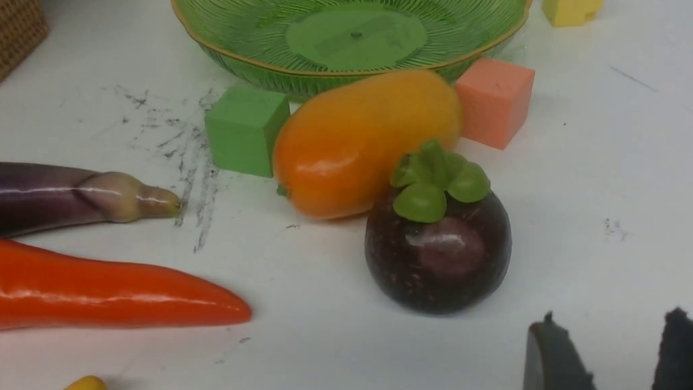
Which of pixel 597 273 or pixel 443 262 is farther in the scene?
pixel 597 273

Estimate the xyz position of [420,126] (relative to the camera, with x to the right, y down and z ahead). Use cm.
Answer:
(3.6, -3.3, 29.8)

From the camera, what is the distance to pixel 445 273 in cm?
23.9

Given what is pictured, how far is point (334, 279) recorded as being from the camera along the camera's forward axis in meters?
0.288

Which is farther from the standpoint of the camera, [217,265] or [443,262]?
[217,265]

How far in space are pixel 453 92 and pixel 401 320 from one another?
0.422 ft

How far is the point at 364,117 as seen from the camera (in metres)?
0.288

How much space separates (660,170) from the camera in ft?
1.101

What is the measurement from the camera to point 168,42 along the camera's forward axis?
47.2cm

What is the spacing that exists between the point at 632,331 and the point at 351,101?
0.536 ft

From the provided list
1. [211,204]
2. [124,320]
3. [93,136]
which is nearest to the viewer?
[124,320]

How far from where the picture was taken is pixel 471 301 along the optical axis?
25.1 centimetres

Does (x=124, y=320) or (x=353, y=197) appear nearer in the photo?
(x=124, y=320)

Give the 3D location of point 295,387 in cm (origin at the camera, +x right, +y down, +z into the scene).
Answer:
(-2.1, 7.8, 24.6)

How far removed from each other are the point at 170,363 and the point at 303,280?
0.225 feet

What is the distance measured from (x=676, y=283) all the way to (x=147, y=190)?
0.857ft

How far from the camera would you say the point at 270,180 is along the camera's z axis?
34.5 centimetres

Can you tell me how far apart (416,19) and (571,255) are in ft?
0.851

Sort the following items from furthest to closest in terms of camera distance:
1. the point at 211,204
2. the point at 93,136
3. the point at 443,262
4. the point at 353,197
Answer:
1. the point at 93,136
2. the point at 211,204
3. the point at 353,197
4. the point at 443,262

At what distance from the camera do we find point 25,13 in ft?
1.510

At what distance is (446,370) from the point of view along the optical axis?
24.8cm

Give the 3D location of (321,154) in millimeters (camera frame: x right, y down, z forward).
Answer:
(-11, -19, 279)

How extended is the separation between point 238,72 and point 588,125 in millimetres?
217
